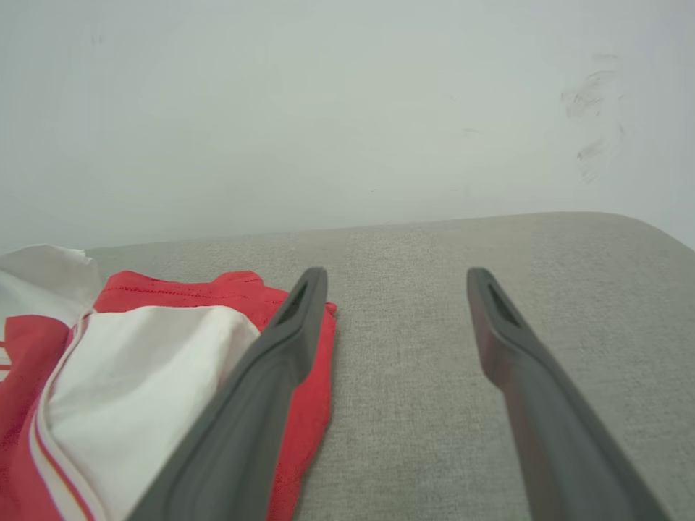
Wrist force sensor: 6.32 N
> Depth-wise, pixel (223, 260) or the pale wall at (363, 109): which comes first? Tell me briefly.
Pixel (223, 260) is nearer the lens.
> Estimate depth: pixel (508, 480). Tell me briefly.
I'd estimate 16.9 centimeters.
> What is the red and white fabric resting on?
A grey, fabric-like surface.
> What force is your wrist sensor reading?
6.32 N.
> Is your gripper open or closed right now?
It's open.
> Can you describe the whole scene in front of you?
I see a red and white piece of fabric, possibly a garment, lying crumpled on the left of a grey, fabric-like surface. Behind it is a pale wall with some faint scuff marks toward the upper right. Two dark grey gripper fingers reach in from the bottom of the view.
